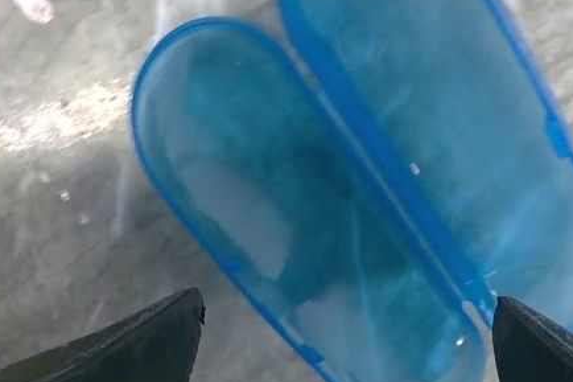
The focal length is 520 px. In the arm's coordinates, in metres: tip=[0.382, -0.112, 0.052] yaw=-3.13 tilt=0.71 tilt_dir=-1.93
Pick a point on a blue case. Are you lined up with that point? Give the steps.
Blue case: pixel (407, 192)
Going straight down, the gripper lands at: (316, 269)
Error right in the picture ≈ 0.034 m
Error up in the picture ≈ 0.028 m
Picture right, in the arm's axes = (cos(yaw), sin(yaw)) = (cos(-3.13), sin(-3.13)) = (-1.000, -0.012)
Picture up, in the arm's axes = (-sin(yaw), cos(yaw)) = (0.012, -1.000)
Move = error right × picture right + error up × picture up = 0.034 × (-1.000, -0.012) + 0.028 × (0.012, -1.000) = (-0.034, -0.028) m
Goal = tip + move = (0.382, -0.112) + (-0.034, -0.028) = (0.348, -0.140) m
Distance to move = √((-0.034)² + (-0.028)²) = 0.044 m
Lined up (within 0.02 m)? 0.044 ≥ 0.02, so no
